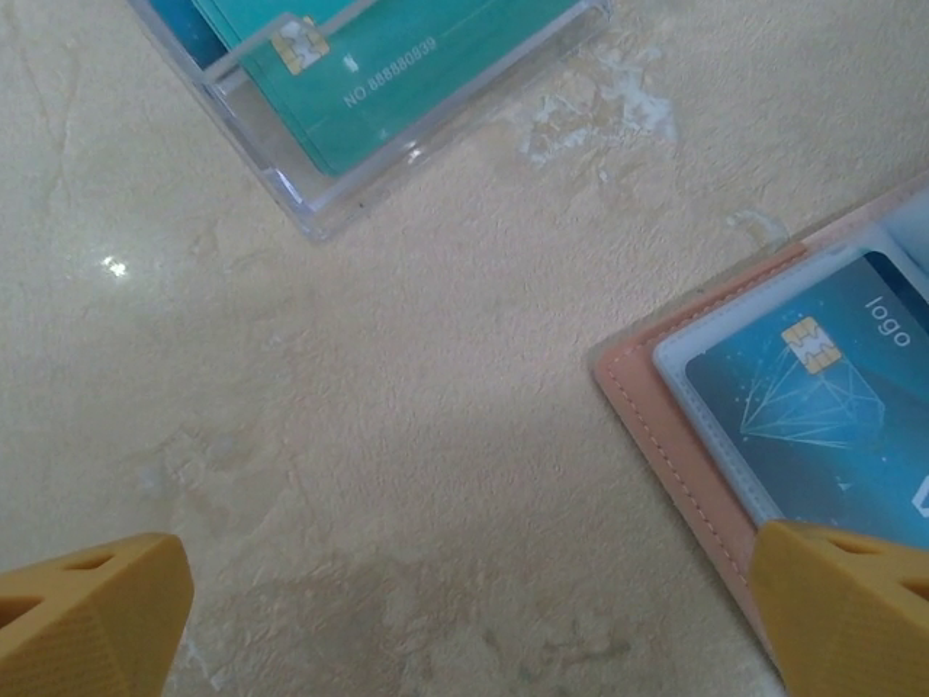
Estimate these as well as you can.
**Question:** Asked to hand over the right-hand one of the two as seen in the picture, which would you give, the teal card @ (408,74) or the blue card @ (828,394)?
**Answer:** The blue card

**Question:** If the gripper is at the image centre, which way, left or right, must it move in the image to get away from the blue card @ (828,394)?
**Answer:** Left

